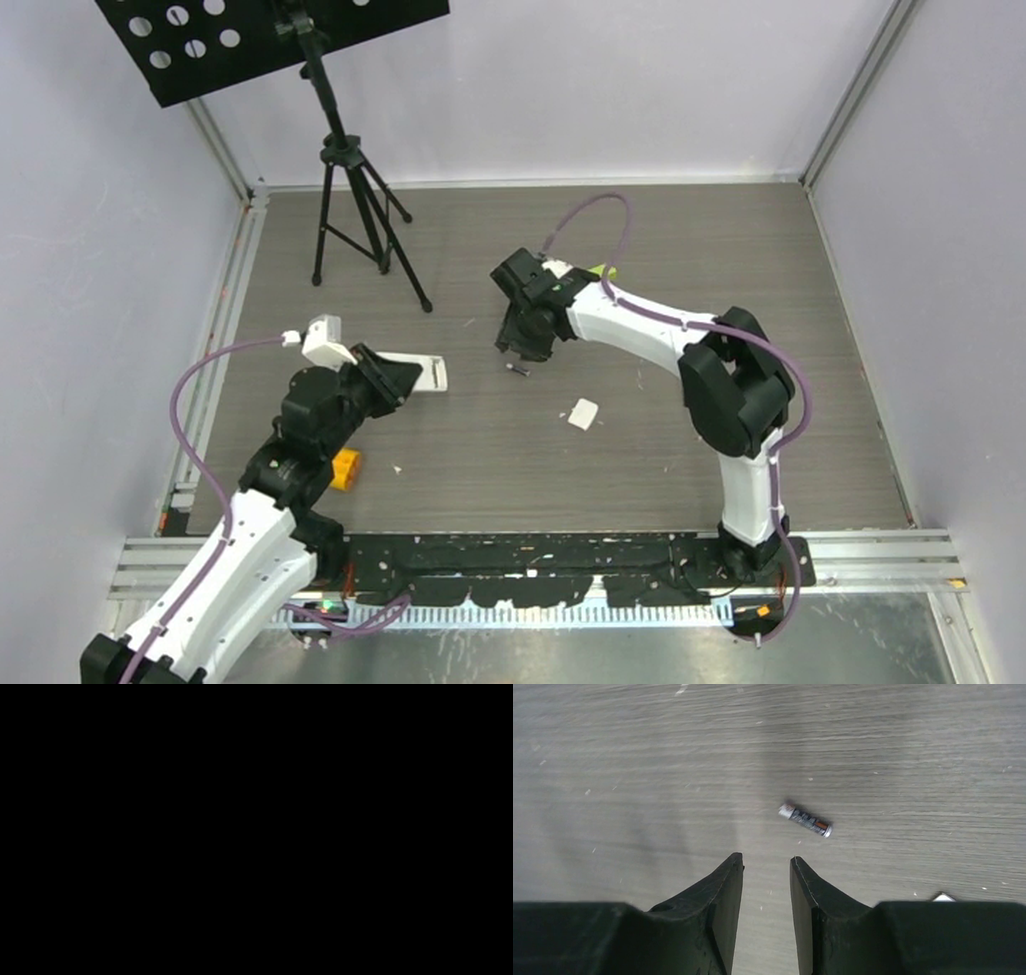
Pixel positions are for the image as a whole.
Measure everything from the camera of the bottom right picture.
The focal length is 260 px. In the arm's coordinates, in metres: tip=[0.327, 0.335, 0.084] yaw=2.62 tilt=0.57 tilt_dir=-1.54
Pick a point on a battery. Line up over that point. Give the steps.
Battery: pixel (805, 820)
Going straight down, the gripper lands at: (792, 823)
Gap right in the image ~ 0.010 m
Gap up in the image ~ 0.002 m
Image right, in the arm's axes = (cos(yaw), sin(yaw)) = (cos(2.62), sin(2.62)) = (-0.867, 0.498)
Image up, in the arm's axes = (-sin(yaw), cos(yaw)) = (-0.498, -0.867)
Move = gap right * image right + gap up * image up = 0.010 * (-0.867, 0.498) + 0.002 * (-0.498, -0.867) = (-0.010, 0.003) m
New position = tip + move = (0.327, 0.335) + (-0.010, 0.003) = (0.317, 0.338) m
Length of the move = sqrt((-0.010)**2 + 0.003**2) = 0.010 m
Lined up to begin with (within 0.02 m)? 0.010 < 0.02, so yes
